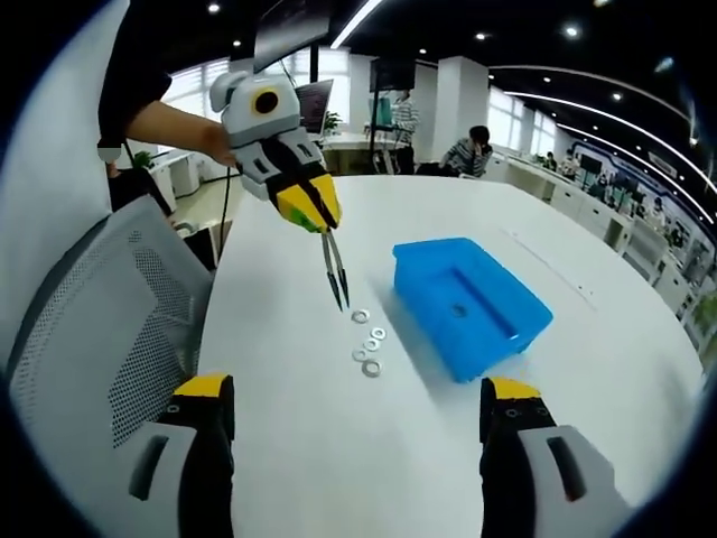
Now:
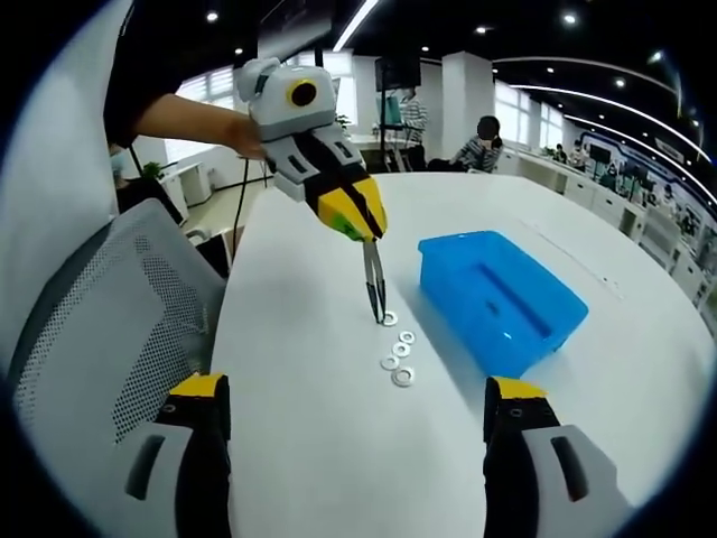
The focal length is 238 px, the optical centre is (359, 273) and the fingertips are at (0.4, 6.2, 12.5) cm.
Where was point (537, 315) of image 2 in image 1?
[504, 318]
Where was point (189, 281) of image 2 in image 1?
[177, 275]
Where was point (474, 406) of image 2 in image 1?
[438, 397]
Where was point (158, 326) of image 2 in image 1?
[149, 319]
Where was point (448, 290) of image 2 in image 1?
[420, 293]
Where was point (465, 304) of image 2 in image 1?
[435, 306]
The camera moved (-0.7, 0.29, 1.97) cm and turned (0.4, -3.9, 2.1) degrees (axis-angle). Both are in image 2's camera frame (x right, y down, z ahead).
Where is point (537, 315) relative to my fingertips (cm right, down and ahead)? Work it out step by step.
In image 1: (504, 318)
Lens distortion: too large to triangulate
Estimated depth ≈ 20.7 cm
Right of the camera ≈ 19.7 cm
Down from the camera ≈ 4.6 cm
Offset = (right, down, depth) − fingertips = (19.7, 4.6, 20.7) − (0.4, 6.2, 12.5) = (19.3, -1.6, 8.2) cm
Between the fingers? no
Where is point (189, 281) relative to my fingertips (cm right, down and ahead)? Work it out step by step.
In image 1: (177, 275)
Lens distortion: too large to triangulate
Estimated depth ≈ 24.1 cm
Right of the camera ≈ -21.2 cm
Down from the camera ≈ 1.0 cm
Offset = (right, down, depth) − fingertips = (-21.2, 1.0, 24.1) − (0.4, 6.2, 12.5) = (-21.6, -5.2, 11.6) cm
Between the fingers? no
